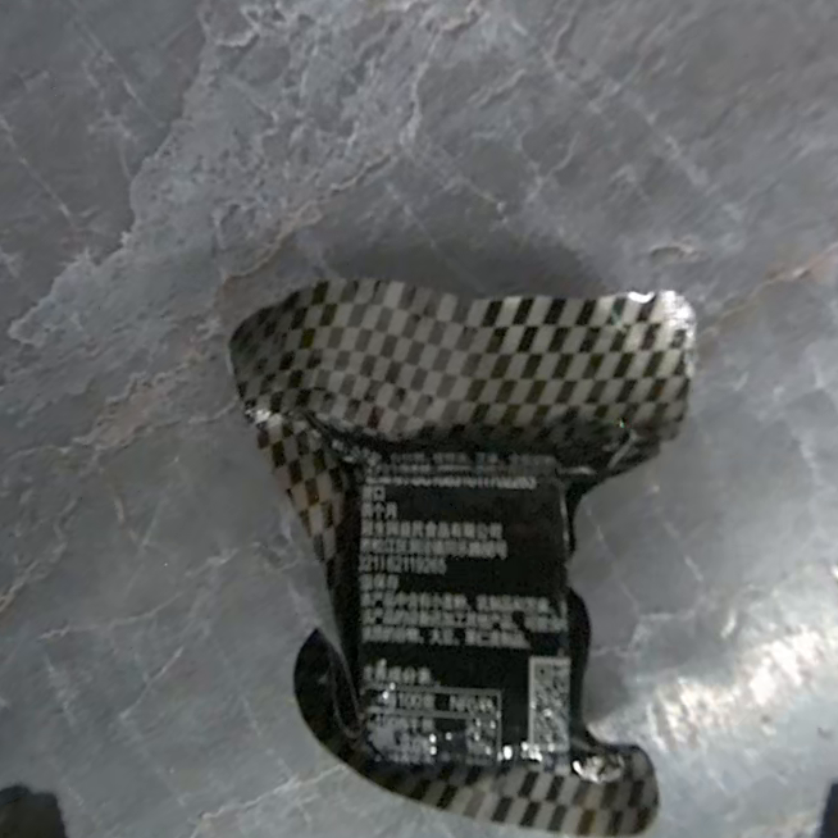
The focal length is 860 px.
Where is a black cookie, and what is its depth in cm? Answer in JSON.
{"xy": [463, 572], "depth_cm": 12.9}
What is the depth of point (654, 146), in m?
0.138
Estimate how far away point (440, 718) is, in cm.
13.0
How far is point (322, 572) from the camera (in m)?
0.130
